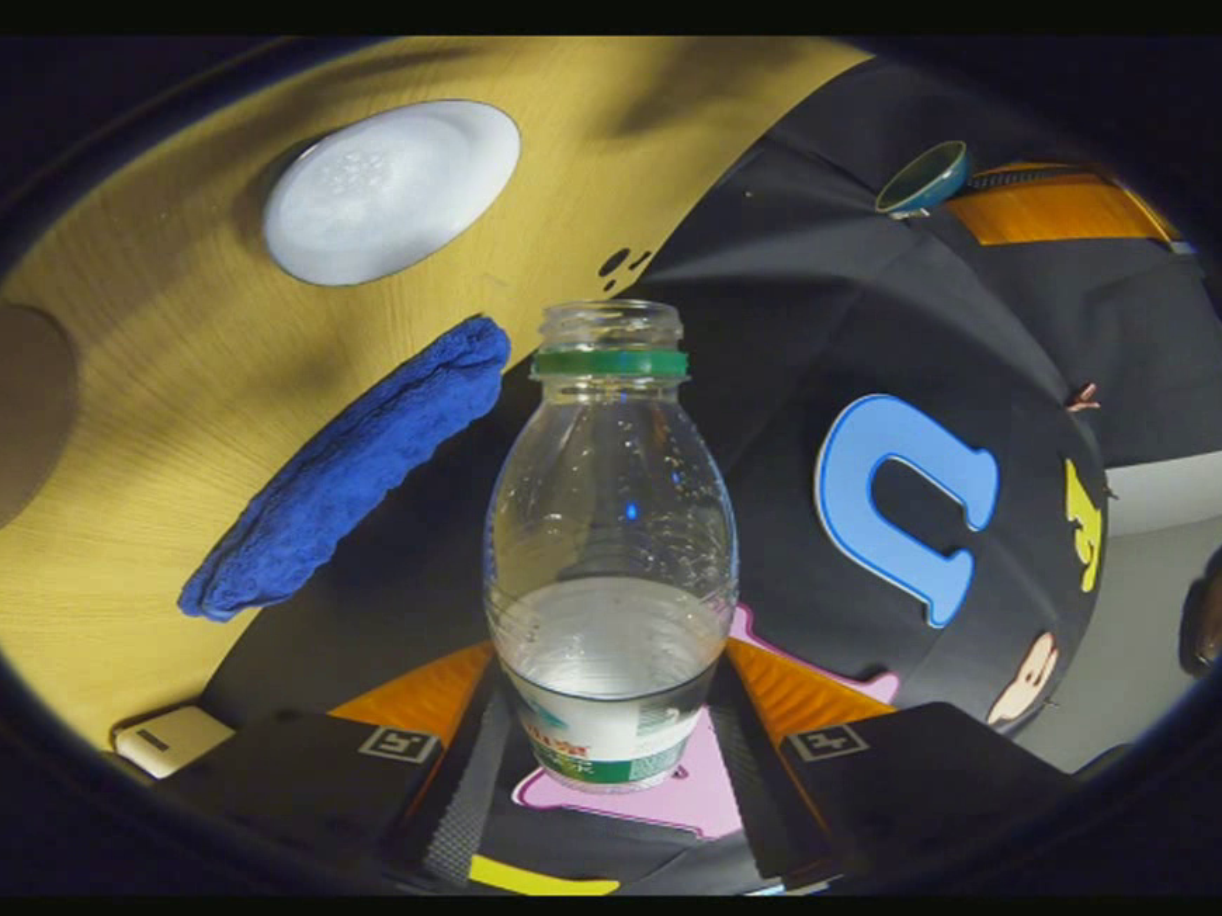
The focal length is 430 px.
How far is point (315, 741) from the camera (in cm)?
5.8
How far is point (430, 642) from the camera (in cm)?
35.8
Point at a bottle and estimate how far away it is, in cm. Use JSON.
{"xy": [610, 538], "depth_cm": 9.2}
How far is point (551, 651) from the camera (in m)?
0.10
